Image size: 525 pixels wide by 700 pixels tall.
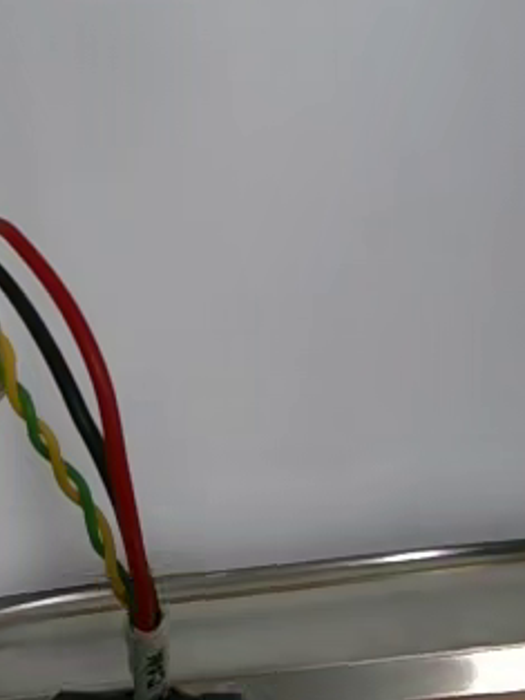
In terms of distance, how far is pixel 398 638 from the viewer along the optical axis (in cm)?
21.5

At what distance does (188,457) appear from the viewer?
0.757ft

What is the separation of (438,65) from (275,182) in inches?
1.86

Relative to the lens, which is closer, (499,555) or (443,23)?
(443,23)

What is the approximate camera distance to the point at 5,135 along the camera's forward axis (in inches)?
8.46

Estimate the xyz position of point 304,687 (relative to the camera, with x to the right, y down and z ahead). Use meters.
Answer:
(0.009, 0.078, 0.212)

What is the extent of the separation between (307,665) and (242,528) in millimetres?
38

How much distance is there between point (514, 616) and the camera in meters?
0.217

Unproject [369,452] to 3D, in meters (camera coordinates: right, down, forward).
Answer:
(0.027, 0.026, 0.231)

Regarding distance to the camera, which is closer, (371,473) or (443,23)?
(443,23)

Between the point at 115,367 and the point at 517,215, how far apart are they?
0.106m

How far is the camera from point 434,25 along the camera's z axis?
21.2 centimetres

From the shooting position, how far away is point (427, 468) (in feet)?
0.761

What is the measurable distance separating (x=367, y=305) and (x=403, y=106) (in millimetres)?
49

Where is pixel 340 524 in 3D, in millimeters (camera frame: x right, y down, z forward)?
(19, 44, 234)

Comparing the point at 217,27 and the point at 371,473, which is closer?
the point at 217,27

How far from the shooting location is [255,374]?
0.227 m

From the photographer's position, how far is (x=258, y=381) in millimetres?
227

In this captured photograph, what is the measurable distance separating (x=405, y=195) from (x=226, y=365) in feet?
0.200

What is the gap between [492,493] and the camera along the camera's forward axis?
0.233 meters

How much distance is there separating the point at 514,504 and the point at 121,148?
0.437ft
